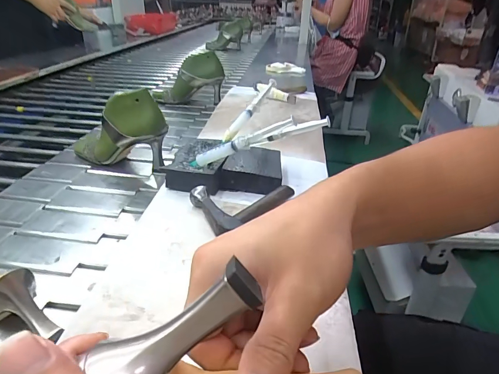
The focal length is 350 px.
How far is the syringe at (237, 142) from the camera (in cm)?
46.9
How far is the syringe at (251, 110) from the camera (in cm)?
61.1
